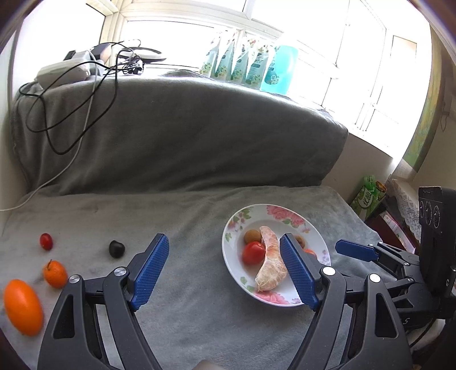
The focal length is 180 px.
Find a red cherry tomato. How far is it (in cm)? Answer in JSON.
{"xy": [254, 252], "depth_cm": 22.2}
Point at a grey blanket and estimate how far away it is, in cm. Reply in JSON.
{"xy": [197, 315], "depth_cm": 16.6}
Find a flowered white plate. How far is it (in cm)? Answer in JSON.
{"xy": [282, 220], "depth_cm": 29.8}
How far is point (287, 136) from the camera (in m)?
0.356
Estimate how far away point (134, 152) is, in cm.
27.3
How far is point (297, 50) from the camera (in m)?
0.476
